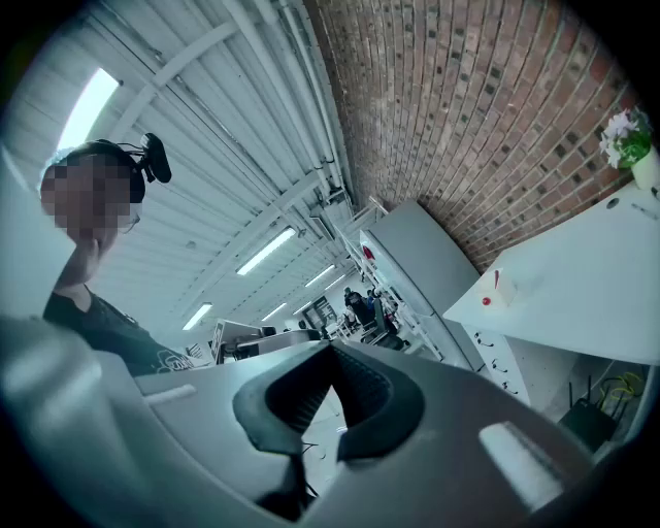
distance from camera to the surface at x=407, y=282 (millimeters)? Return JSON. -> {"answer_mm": 1070}
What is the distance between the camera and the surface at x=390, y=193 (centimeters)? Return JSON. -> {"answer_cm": 158.1}
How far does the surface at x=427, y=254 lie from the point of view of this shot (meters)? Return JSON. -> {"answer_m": 1.073}
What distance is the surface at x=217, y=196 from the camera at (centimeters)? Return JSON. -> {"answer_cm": 161.6}
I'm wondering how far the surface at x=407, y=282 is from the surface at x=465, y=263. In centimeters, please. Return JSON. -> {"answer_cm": 50.4}
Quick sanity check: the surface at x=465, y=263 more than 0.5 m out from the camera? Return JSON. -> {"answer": true}
